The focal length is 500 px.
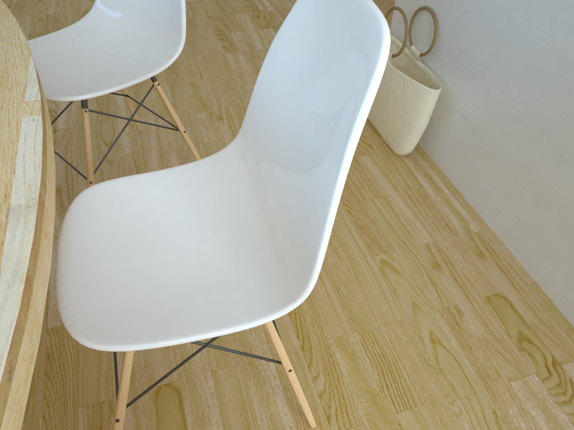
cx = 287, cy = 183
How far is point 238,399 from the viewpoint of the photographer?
1.15 metres

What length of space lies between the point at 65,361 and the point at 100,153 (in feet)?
2.72

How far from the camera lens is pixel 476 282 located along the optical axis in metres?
1.43

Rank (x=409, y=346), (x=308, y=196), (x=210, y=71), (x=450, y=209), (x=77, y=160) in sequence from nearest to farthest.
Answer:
(x=308, y=196)
(x=409, y=346)
(x=450, y=209)
(x=77, y=160)
(x=210, y=71)

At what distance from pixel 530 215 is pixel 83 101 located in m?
1.27

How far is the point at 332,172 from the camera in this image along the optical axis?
2.26 feet

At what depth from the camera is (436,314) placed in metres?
1.34

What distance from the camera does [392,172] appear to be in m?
1.78

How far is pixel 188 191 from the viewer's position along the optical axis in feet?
3.29

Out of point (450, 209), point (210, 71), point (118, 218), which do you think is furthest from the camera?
point (210, 71)

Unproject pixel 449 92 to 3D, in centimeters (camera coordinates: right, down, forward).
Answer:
(55, -31, 167)

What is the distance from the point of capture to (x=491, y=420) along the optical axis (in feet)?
3.72

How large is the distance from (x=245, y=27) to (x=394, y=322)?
1860mm

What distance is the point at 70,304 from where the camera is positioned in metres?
0.78

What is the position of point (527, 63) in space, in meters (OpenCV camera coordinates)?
(0.64, -0.32, 1.31)

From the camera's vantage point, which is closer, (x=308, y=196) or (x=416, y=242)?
(x=308, y=196)

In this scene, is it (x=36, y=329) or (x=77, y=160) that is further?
(x=77, y=160)

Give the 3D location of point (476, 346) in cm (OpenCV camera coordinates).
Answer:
(49, 42, 127)

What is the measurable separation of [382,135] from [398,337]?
0.86m

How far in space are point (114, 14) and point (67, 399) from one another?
109 centimetres

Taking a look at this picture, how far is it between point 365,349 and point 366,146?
855mm

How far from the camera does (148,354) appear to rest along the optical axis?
1.23 m

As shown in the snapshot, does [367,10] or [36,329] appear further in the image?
[367,10]
